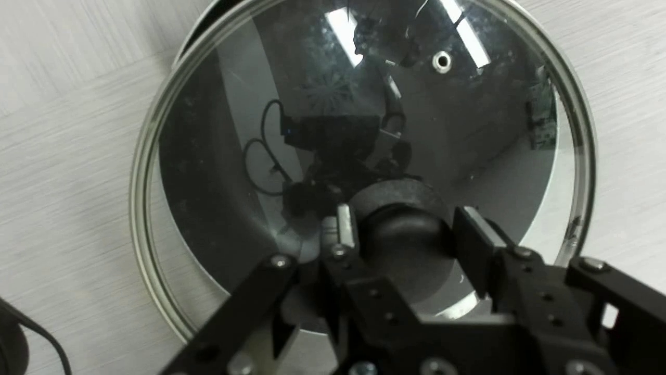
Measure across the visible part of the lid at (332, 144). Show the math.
Actual size ≈ 24.4 cm
Opposite edges: (132, 184), (583, 94)
Size in the image = √((583 − 132)² + (184 − 94)²) = 460 px
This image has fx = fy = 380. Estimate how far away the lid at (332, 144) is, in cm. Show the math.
Distance = focal length × actual size / size in the image = 380 × 24.4 / 460 = 20.2 cm
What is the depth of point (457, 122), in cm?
20.6
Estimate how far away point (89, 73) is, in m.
0.294
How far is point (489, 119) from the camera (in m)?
0.207
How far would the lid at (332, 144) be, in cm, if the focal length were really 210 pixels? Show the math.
Distance = focal length × actual size / size in the image = 210 × 24.4 / 460 = 11.1 cm
